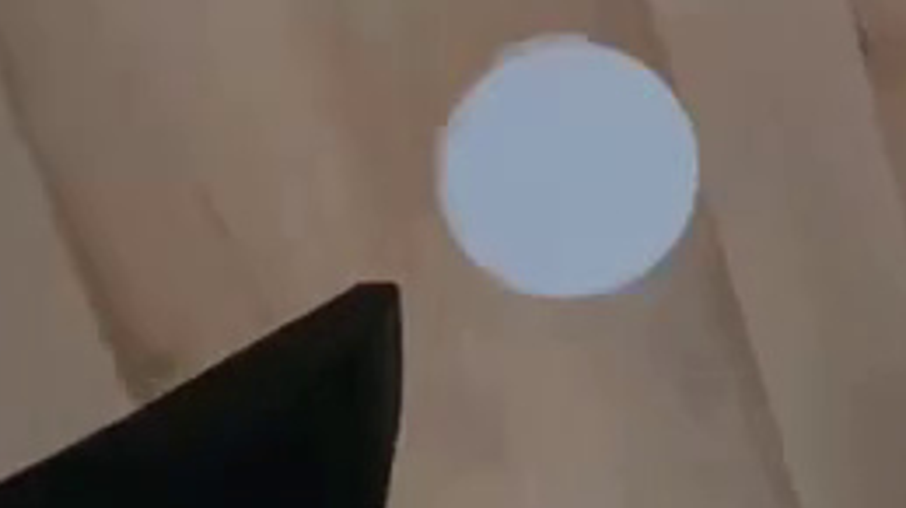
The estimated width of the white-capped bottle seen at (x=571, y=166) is 45 mm.
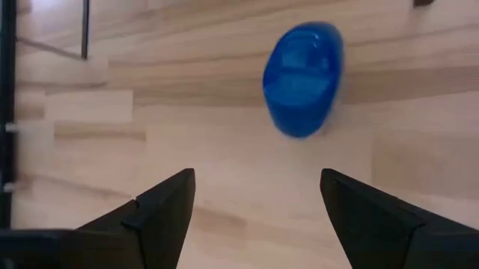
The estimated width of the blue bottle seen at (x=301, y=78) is 42 mm.
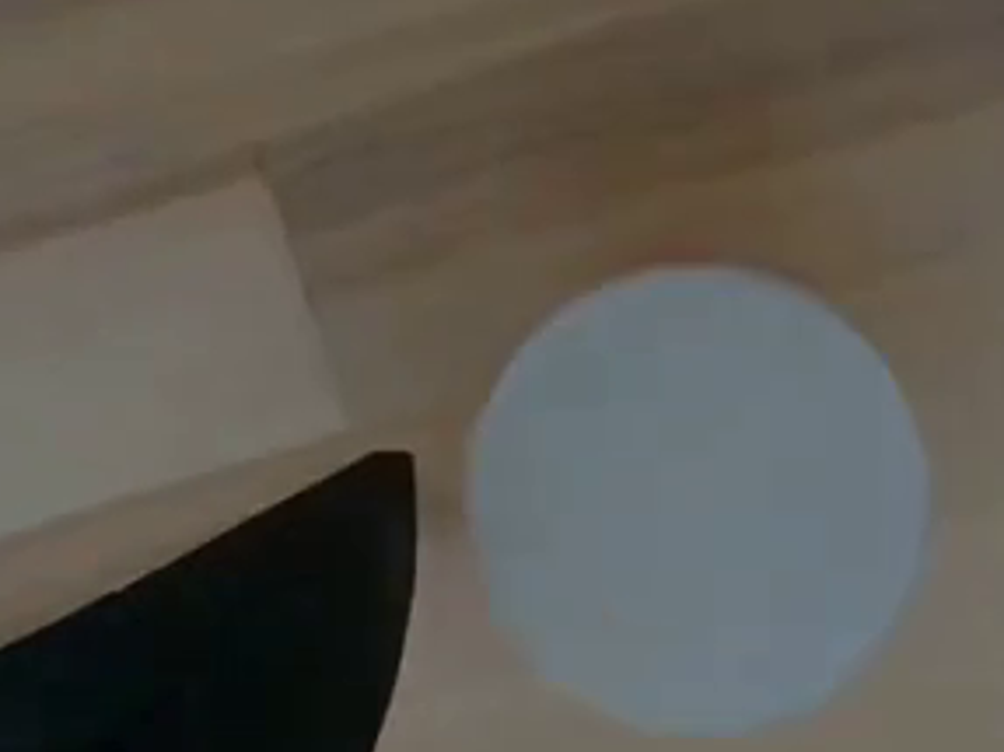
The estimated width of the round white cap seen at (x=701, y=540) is 44 mm.
